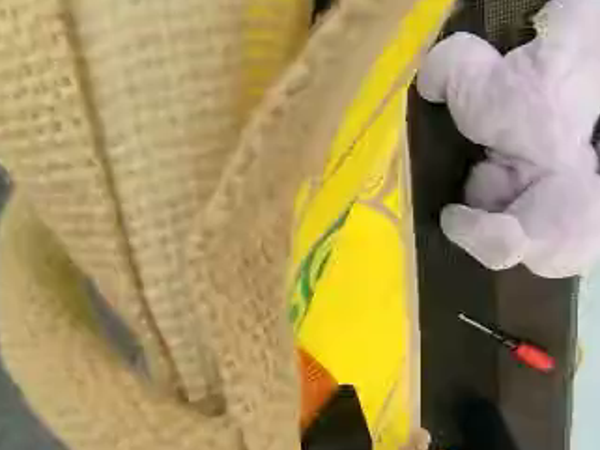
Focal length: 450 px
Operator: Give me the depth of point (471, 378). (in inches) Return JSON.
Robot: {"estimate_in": 28.9}
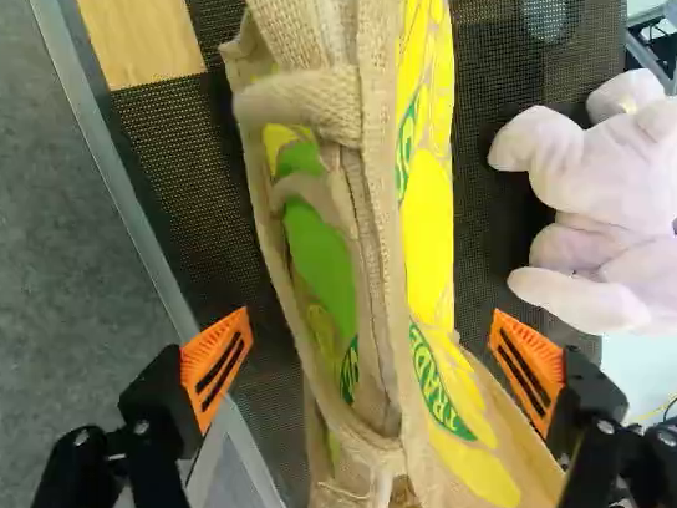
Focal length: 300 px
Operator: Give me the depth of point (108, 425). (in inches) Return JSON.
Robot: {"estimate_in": 10.8}
